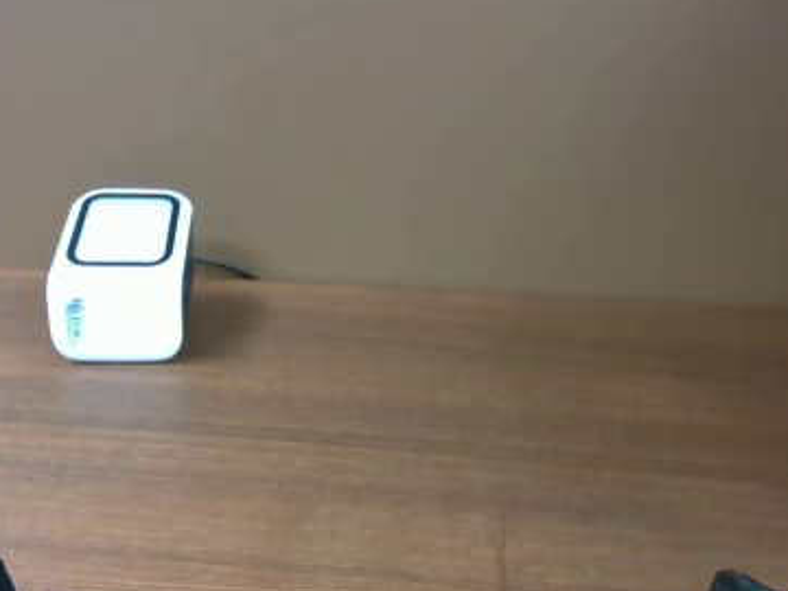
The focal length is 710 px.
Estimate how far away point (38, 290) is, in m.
0.597
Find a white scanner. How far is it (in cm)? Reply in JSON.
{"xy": [119, 270], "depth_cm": 47.9}
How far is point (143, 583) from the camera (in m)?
0.321
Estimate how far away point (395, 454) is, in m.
0.415
